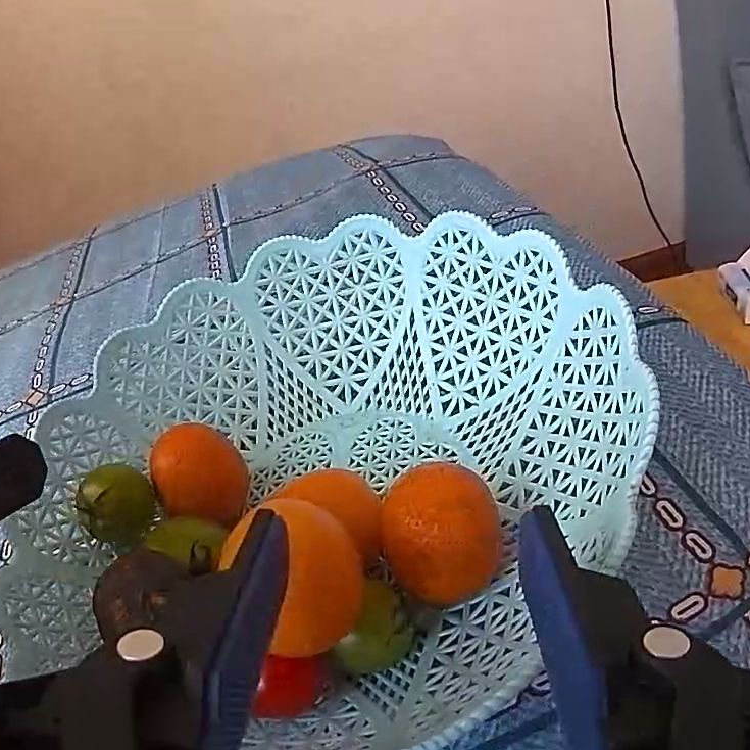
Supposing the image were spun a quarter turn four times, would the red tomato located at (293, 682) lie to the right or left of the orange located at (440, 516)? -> Left.
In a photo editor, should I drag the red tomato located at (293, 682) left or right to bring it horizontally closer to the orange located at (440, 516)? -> Right.
